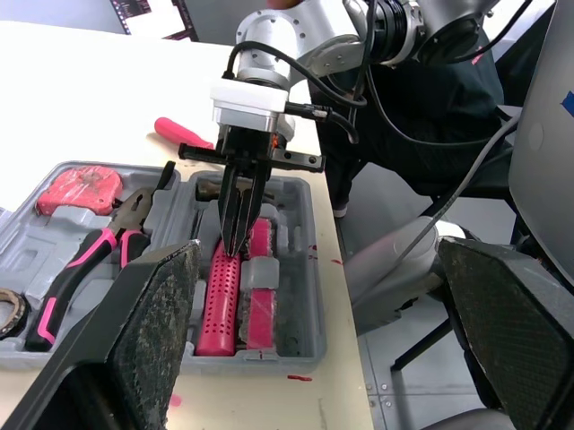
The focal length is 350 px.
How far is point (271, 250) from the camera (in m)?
0.28
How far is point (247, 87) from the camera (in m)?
0.21
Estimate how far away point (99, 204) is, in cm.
30.4
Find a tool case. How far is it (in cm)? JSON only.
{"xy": [39, 244], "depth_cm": 27.8}
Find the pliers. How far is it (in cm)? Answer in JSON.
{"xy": [124, 228], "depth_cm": 28.9}
